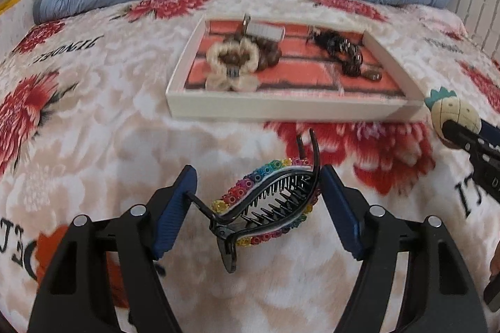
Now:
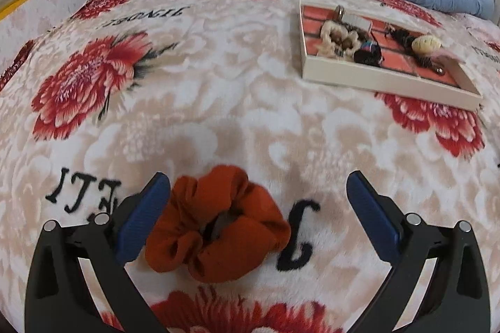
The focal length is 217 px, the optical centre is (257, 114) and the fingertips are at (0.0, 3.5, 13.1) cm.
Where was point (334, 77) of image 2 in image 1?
[208, 111]
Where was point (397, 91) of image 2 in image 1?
[298, 117]
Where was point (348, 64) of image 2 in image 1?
[218, 95]
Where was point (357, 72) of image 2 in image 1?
[233, 103]
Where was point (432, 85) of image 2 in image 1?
[348, 103]
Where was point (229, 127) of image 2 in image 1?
[93, 180]
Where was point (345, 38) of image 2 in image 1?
[242, 55]
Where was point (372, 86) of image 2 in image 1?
[261, 115]
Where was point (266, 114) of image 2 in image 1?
[122, 166]
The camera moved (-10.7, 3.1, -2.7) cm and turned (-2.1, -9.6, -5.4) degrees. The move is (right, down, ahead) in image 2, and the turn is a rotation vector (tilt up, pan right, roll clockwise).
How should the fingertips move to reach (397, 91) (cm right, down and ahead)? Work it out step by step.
Match in image 1: (298, 117)
Lens distortion: too large to triangulate
Depth by eye ≈ 24.2 cm
Right of the camera ≈ 18.7 cm
Down from the camera ≈ -3.0 cm
Offset = (right, down, depth) − fingertips = (18.7, -3.0, 24.2) − (0.0, 3.5, 13.1) = (18.7, -6.5, 11.1) cm
Between the fingers? no
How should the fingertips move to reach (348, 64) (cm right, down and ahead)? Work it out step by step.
Match in image 1: (218, 95)
Lens distortion: too large to triangulate
Depth by eye ≈ 22.9 cm
Right of the camera ≈ 10.6 cm
Down from the camera ≈ -5.7 cm
Offset = (right, down, depth) − fingertips = (10.6, -5.7, 22.9) − (0.0, 3.5, 13.1) = (10.6, -9.2, 9.8) cm
Between the fingers? no
